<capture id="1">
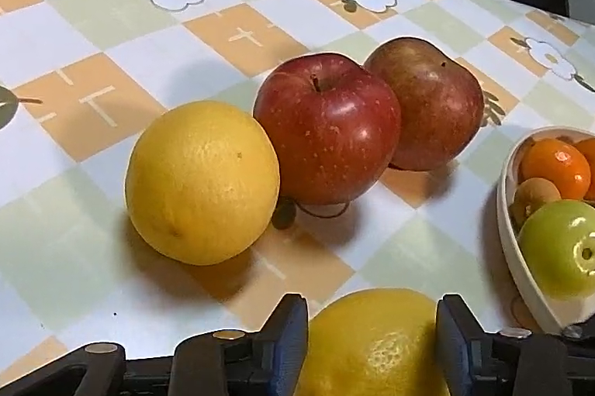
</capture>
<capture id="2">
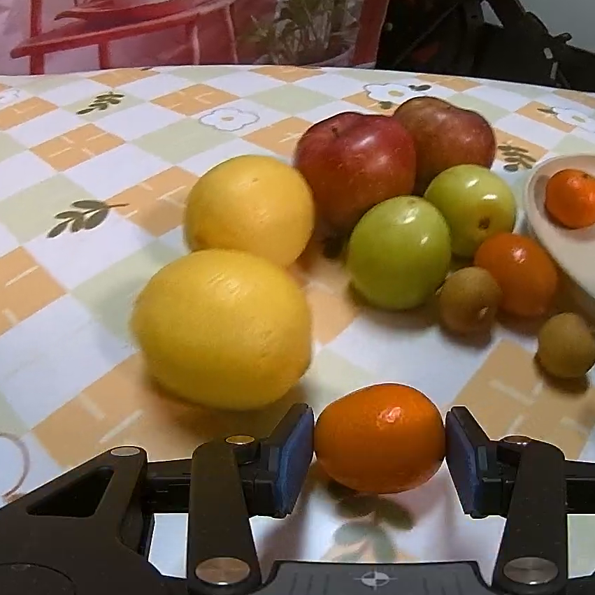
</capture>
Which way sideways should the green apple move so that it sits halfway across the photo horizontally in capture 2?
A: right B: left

B

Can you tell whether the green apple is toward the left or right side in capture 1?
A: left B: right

B

